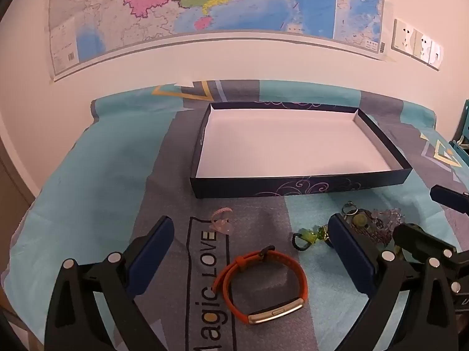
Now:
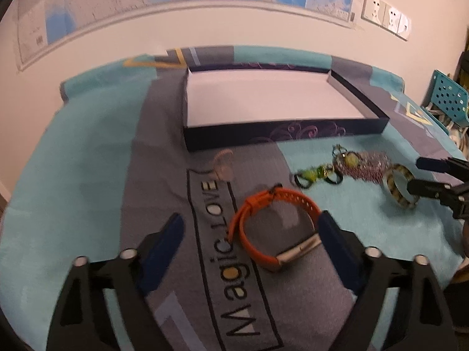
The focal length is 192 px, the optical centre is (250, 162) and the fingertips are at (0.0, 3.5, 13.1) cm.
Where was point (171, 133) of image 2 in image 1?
[183, 176]
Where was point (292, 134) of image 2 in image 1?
[301, 190]
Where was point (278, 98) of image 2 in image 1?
[297, 143]
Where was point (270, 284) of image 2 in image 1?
[243, 334]
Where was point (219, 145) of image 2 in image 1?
[226, 195]
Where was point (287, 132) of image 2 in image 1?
[296, 188]
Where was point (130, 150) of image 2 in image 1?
[144, 187]
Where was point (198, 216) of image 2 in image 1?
[193, 263]
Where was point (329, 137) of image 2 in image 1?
[342, 191]
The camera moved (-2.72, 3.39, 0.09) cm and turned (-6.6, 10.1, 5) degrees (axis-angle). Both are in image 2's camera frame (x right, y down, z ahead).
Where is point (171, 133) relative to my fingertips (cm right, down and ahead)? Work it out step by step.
Match in image 1: (183, 176)
Lens distortion: too large to triangulate
Estimated depth ~ 20.7 cm
Right of the camera ~ -9.2 cm
Down from the camera ~ -3.4 cm
Offset = (right, down, depth) - fingertips = (-9.2, -3.4, 20.7) - (0.0, 3.5, 13.1) = (-9.2, -6.9, 7.6) cm
Is that point where the fingertips would close? no
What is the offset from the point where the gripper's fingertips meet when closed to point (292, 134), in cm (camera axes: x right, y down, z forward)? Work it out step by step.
Match in image 1: (301, 190)
Lens distortion: small
With the camera's turn undone = (301, 190) rotated by (6.6, -10.1, -5) degrees = (267, 164)
Parallax in y = 164 - 134 = 30 px
Pixels from centre = 164 - 162 = 2 px
Depth = (focal length * move down - pixels from centre * move ahead) / parallax = (192 * 3.39 - 2 * 0.09) / 30 = (650.88 - 0.18) / 30 = 650.7 / 30 = 21.7 cm
Right of the camera = (x - centre x) * depth / focal length = (292 - 250) * 21.7 / 192 = 4.7 cm
Down from the camera = (y - centre y) * depth / focal length = (134 - 162) * 21.7 / 192 = -3.2 cm
Offset = (right, down, depth) - fingertips = (4.7, -3.2, 21.7) - (0.0, 3.5, 13.1) = (4.7, -6.7, 8.6) cm
Is that point where the fingertips would close? no
